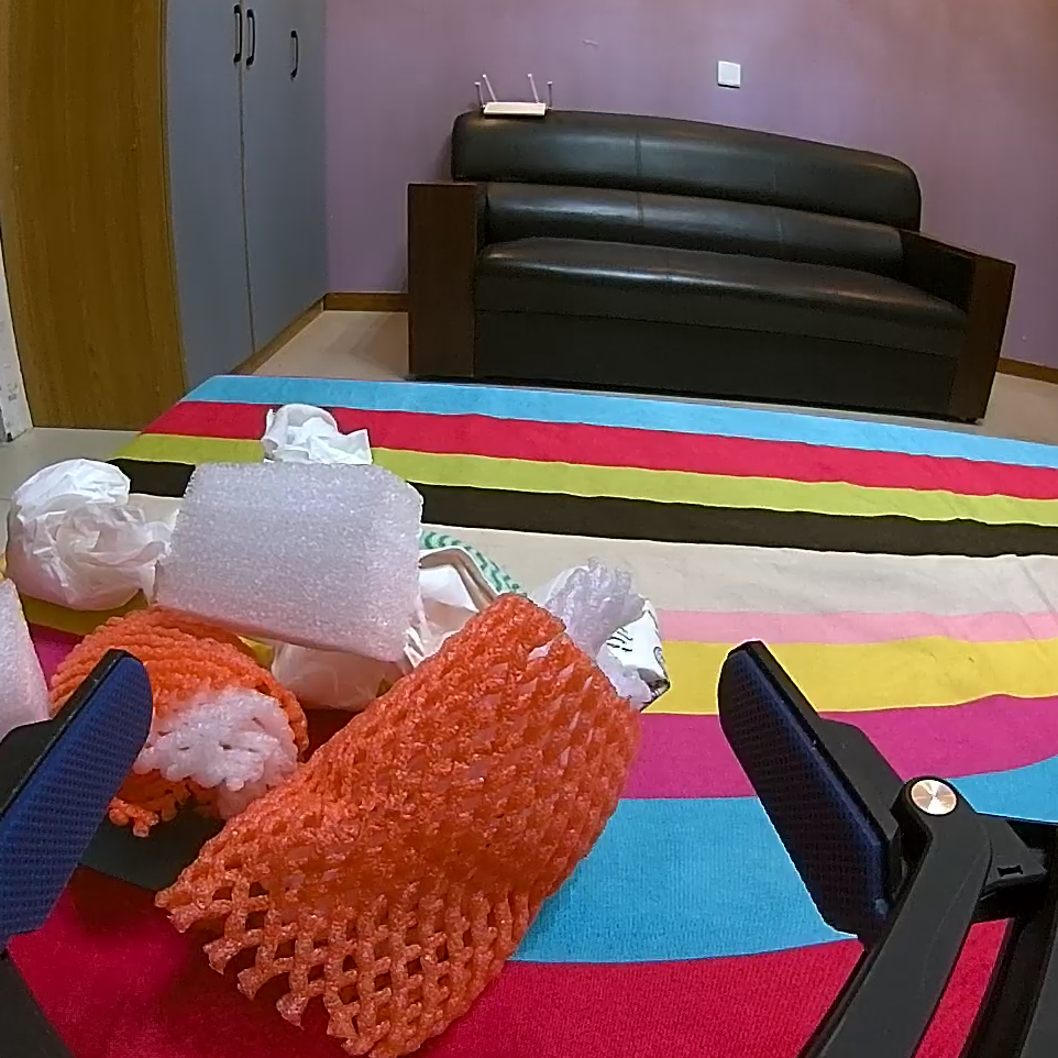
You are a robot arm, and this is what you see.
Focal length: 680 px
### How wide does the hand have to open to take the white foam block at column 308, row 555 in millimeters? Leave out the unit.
54

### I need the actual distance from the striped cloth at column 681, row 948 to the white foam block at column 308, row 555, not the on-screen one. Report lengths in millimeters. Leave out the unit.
164

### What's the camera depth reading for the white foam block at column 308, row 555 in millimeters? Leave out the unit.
189

